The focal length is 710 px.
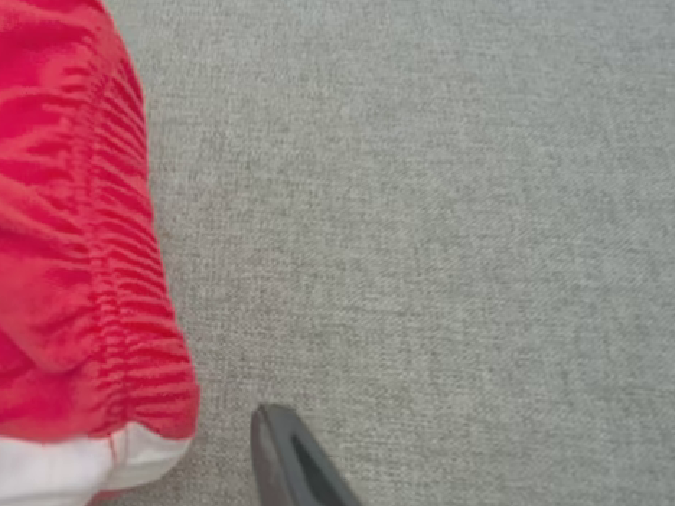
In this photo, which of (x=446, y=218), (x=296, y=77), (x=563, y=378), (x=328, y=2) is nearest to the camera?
(x=563, y=378)

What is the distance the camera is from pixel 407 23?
0.228 meters

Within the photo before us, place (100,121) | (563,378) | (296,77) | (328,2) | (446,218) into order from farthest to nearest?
(328,2) → (296,77) → (446,218) → (563,378) → (100,121)

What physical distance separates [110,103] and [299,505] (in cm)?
8.2

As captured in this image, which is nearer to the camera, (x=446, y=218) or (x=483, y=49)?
(x=446, y=218)

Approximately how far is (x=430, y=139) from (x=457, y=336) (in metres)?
0.058

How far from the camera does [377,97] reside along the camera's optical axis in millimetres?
201

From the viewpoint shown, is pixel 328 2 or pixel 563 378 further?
pixel 328 2

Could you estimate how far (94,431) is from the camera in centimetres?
10.2

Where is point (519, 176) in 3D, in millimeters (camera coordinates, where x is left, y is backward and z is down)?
(-41, -189, -17)

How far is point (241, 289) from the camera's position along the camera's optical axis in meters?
0.153

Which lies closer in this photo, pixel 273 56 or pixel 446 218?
pixel 446 218

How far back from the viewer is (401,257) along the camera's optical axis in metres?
0.166

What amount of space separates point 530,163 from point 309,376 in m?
0.083

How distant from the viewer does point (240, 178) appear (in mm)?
174

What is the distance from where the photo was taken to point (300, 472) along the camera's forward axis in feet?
0.294

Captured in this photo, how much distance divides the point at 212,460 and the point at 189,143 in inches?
3.31

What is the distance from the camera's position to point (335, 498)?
0.290ft

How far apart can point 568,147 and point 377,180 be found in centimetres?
5.0

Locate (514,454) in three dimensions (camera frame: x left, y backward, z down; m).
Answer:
(-0.032, -0.141, 0.038)

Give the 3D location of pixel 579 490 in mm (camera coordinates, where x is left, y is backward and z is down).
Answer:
(-43, -140, 43)

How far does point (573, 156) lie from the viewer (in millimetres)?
197

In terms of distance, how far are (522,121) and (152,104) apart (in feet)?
0.307
